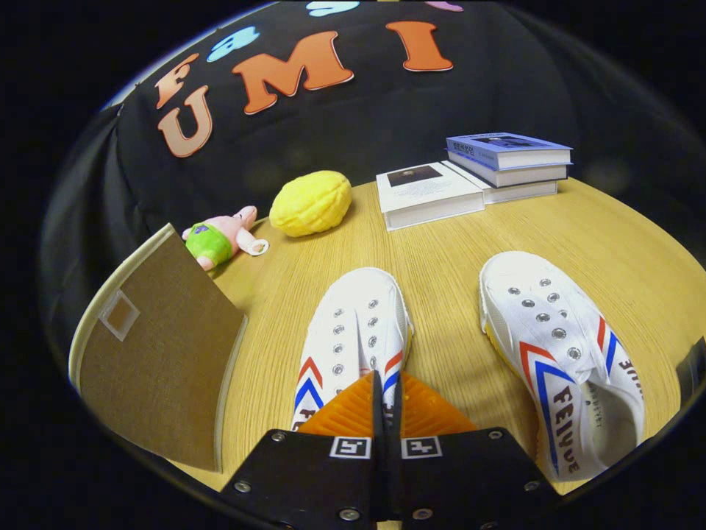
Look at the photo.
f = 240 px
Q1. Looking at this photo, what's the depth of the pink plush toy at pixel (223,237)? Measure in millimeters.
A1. 476

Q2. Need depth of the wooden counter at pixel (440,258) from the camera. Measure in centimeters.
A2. 27

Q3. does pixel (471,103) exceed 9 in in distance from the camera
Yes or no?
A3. yes

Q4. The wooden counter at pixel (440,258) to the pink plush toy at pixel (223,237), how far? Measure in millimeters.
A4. 444

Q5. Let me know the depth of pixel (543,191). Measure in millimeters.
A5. 304

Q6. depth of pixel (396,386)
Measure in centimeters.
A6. 12

